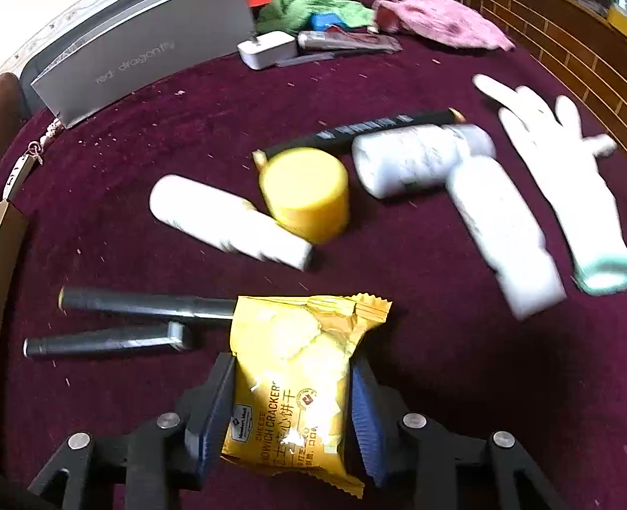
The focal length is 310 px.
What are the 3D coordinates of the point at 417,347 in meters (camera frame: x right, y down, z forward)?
(0.047, 0.041, 0.129)

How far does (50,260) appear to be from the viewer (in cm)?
19.0

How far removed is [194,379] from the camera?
133 millimetres

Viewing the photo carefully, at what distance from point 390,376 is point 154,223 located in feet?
0.555

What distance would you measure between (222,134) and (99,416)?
212 millimetres

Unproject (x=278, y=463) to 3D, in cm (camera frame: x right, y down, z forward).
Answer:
(-1.1, 7.0, 8.7)

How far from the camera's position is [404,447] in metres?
0.065

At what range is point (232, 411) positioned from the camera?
94mm

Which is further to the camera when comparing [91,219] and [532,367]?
[91,219]

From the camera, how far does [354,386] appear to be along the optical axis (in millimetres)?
97

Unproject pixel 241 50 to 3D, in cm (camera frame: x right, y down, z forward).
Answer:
(-6.7, -20.8, 25.7)

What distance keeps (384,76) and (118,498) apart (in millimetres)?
355

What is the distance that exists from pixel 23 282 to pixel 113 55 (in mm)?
262

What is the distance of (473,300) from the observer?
136mm

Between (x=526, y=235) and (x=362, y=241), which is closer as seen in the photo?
(x=526, y=235)

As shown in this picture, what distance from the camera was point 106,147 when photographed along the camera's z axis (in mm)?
250

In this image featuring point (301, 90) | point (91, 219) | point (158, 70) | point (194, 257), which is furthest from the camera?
point (158, 70)

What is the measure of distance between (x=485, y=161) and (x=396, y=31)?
0.248 metres

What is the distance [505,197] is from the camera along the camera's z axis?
12.8 centimetres

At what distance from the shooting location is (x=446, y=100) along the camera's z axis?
212mm

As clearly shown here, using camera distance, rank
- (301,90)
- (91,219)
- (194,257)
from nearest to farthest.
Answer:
(194,257) < (91,219) < (301,90)

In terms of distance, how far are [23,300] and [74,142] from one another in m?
0.210

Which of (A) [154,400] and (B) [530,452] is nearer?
(B) [530,452]
